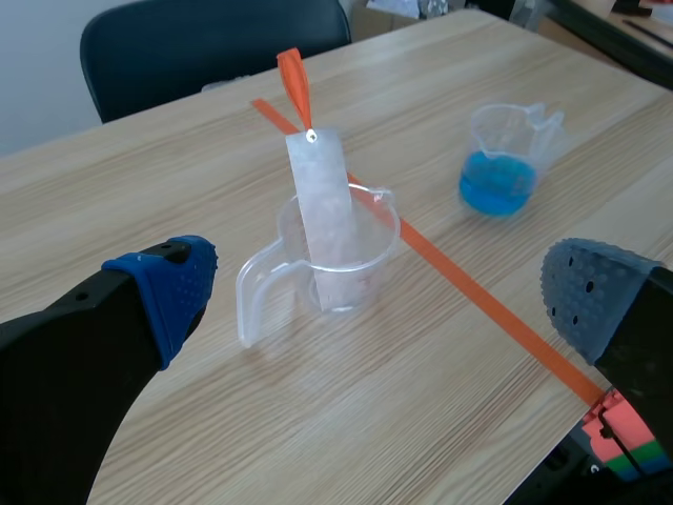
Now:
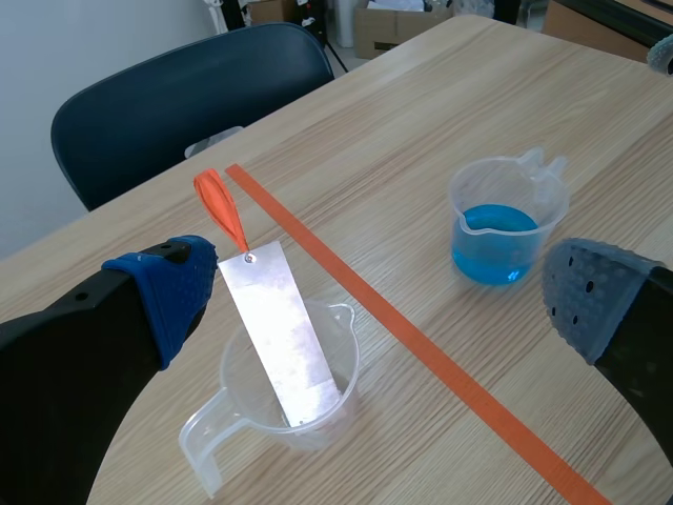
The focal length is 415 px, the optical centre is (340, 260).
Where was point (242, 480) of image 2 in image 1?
[273, 339]
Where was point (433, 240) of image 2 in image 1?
[442, 177]
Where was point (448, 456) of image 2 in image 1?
[453, 333]
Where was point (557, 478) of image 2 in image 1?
[541, 353]
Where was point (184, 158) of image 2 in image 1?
[200, 91]
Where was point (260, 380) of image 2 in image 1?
[303, 248]
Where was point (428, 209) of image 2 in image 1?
[438, 154]
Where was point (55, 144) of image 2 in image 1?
[83, 52]
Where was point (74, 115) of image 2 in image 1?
[105, 28]
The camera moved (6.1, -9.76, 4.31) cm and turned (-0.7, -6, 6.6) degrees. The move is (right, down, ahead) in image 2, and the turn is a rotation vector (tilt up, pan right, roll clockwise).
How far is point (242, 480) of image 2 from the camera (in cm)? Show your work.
Match in image 1: (273, 339)
Lens distortion: small
Corrected for the turn = (273, 339) rotated by (0.7, 6, -6.6) degrees = (326, 338)
Shift in y = 338 - 480 = -142 px
Pixels from centre = 338 - 260 = 78 px
Depth = (focal length × move down - pixels from centre × move ahead) / shift = (415 × (-9.76) - 78 × 4.31) / (-142) = (-4050.4 - 336.18) / (-142) = -4386.58 / (-142) = 30.9 cm
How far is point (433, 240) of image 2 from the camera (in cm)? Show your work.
Match in image 1: (442, 177)
Lens distortion: small
Corrected for the turn = (442, 177) rotated by (0.7, 6, -6.6) degrees = (479, 155)
Shift in y = 155 - 240 = -85 px
Pixels from centre = 155 - 260 = -105 px
Depth = (focal length × move down - pixels from centre × move ahead) / shift = (415 × (-9.76) - (-105) × 4.31) / (-85) = (-4050.4 - (-452.55)) / (-85) = -3597.85 / (-85) = 42.3 cm
